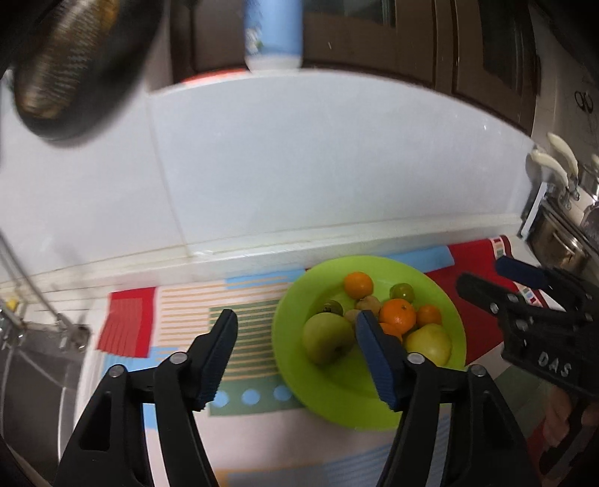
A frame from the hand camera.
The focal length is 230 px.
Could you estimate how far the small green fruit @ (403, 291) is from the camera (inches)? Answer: 9.7 in.
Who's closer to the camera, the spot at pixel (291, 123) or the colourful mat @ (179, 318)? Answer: Pretty sure it's the spot at pixel (291, 123).
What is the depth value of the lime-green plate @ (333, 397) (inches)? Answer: I'd estimate 6.9 in.
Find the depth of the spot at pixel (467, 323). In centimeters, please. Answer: 23.1 cm or so.
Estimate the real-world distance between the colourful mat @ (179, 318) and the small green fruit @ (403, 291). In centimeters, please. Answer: Somewhere around 26.9 cm.
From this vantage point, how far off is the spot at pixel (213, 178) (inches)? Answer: About 8.7 in from the camera.
